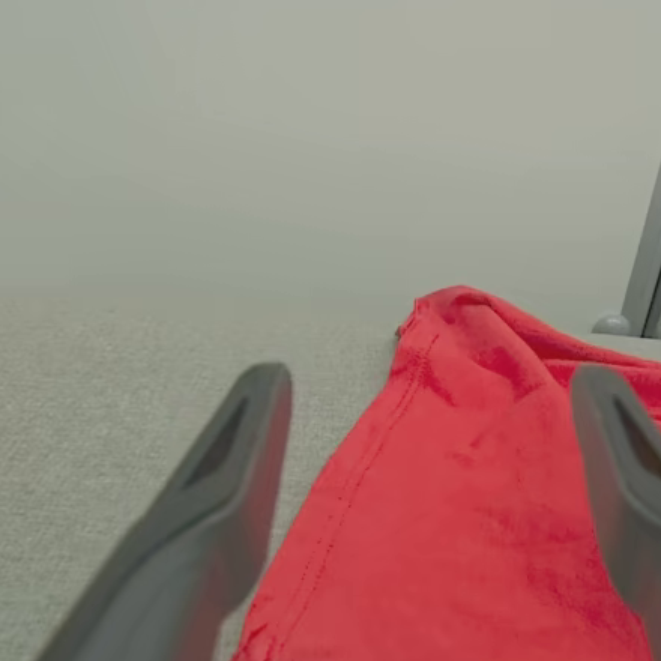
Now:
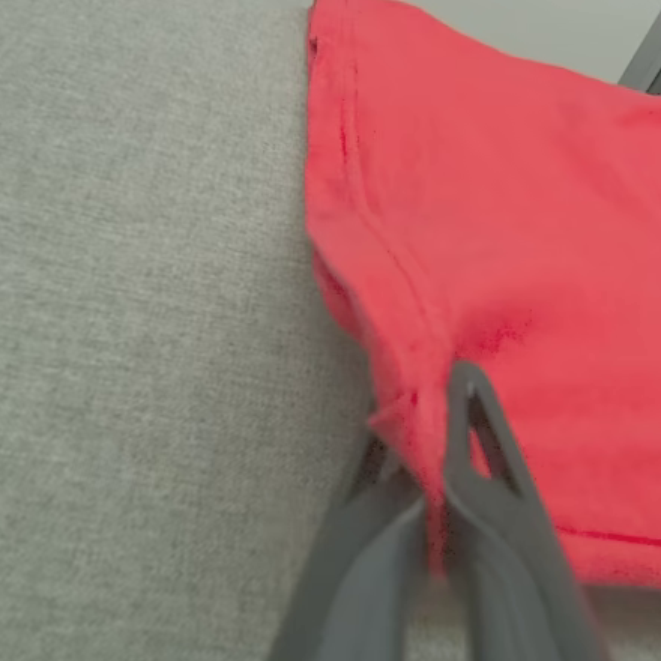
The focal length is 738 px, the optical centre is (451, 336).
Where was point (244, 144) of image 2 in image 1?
[334, 409]
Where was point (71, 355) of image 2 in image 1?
hidden
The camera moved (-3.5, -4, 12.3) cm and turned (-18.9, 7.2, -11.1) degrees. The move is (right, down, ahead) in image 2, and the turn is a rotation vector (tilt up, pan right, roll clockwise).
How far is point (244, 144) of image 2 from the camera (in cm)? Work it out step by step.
In image 1: (334, 409)
Lens distortion: small
With the camera's turn undone = (334, 409) rotated by (18.9, -7.2, 11.1) degrees = (243, 127)
Disparity in y = 127 - 144 = -17 px
Pixels from centre = 127 - 336 = -209 px
Depth = (focal length * move down - pixels from centre * move ahead) / disparity = (738 * (-4) - (-209) * 12.3) / (-17) = (-2952 - (-2570.7)) / (-17) = -381.3 / (-17) = 22.4 cm
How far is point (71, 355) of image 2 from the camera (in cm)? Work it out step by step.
In image 1: hidden, so can't triangulate
Estimated depth: about 15.1 cm
